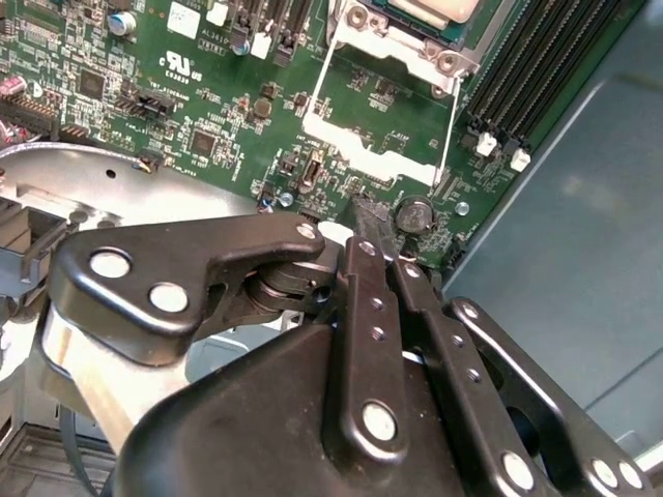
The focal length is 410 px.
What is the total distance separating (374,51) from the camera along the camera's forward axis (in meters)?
0.179

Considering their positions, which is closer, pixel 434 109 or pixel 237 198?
pixel 434 109

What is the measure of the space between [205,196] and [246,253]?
6.67 inches

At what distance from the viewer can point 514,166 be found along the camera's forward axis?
0.203 metres

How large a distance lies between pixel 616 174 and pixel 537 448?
0.410ft

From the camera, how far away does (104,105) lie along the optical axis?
0.206 m

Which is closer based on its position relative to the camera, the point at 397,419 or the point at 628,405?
the point at 397,419

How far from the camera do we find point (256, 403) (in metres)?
0.063

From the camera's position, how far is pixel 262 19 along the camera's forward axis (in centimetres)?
17.8

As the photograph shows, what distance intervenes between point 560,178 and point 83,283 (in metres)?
0.203

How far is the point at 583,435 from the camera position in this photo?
8.9 cm

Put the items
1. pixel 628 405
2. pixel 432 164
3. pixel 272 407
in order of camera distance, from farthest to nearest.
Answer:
pixel 432 164 → pixel 628 405 → pixel 272 407

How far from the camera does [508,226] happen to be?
0.222m

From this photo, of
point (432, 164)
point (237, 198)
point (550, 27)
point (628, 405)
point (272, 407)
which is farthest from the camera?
point (237, 198)

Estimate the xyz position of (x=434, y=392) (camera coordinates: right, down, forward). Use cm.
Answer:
(2.2, 3.1, 8.6)

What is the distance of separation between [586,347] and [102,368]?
15.8 centimetres

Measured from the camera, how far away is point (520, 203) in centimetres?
21.8

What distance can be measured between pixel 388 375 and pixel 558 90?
188 mm

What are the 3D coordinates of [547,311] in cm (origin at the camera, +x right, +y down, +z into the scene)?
(9.3, 2.8, 17.5)

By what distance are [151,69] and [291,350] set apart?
0.582 ft

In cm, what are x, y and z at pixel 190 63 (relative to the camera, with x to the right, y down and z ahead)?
(-6.7, -8.7, 19.5)

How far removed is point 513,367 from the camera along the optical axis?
0.340ft
